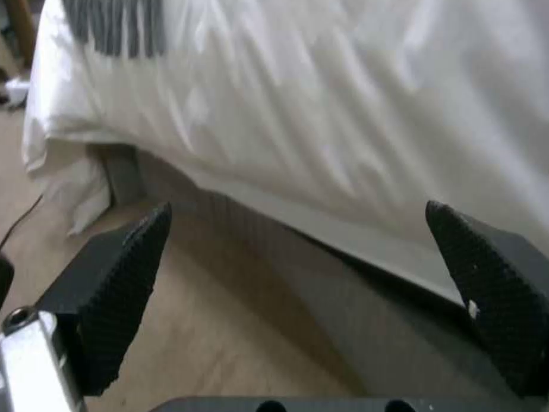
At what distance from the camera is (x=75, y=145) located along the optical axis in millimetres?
777

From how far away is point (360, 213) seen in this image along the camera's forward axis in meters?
0.34

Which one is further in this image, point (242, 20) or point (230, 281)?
point (230, 281)

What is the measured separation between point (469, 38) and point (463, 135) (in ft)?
0.19

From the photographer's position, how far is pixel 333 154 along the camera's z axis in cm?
33.6

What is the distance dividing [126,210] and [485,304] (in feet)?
3.19

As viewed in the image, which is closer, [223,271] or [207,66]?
[207,66]

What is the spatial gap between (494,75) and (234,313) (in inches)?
22.46

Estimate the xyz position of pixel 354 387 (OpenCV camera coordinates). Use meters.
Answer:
(0.152, 0.260, 0.548)

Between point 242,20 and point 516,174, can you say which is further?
point 242,20

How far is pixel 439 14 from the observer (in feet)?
0.79

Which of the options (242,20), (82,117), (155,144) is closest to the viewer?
(242,20)

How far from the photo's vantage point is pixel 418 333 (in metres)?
0.41

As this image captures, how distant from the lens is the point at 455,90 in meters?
0.24

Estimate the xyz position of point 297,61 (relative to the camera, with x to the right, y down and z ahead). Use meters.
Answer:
(0.027, -0.125, 0.332)

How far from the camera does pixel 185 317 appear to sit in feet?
2.14

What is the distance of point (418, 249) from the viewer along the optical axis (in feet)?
1.03

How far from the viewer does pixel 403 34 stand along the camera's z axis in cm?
26.0

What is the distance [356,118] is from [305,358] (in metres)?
0.41

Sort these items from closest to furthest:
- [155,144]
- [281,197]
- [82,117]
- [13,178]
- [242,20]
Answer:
[242,20] → [281,197] → [155,144] → [82,117] → [13,178]

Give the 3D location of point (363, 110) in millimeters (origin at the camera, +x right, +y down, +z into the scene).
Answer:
(92, -74, 299)

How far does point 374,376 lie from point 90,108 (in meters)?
0.78
